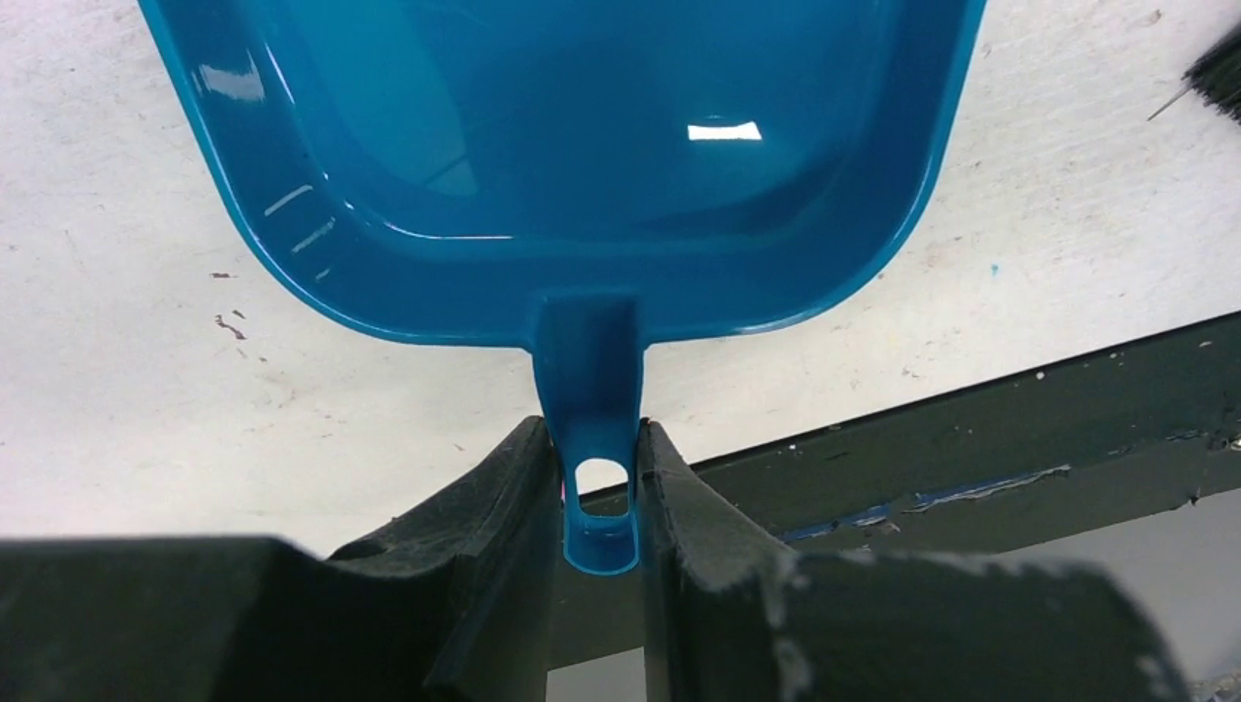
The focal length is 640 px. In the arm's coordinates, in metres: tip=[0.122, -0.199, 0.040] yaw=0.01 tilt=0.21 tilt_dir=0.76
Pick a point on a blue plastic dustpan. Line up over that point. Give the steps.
Blue plastic dustpan: at (587, 176)
Spot straight below the gripper: (580, 338)
Gap right in the image ≈ 0.003 m
Gap up in the image ≈ 0.049 m
Image right, in the arm's axes = (cos(yaw), sin(yaw)) = (cos(0.01), sin(0.01)) = (1.000, 0.010)
Image up, in the arm's axes = (-sin(yaw), cos(yaw)) = (-0.010, 1.000)
Move = gap right × image right + gap up × image up = 0.003 × (1.000, 0.010) + 0.049 × (-0.010, 1.000) = (0.003, 0.049) m
Goal = tip + move = (0.122, -0.199) + (0.003, 0.049) = (0.125, -0.150) m
Distance to move = √(0.003² + 0.049²) = 0.049 m
Lined up to begin with (within 0.02 m)? 0.049 ≥ 0.02, so no
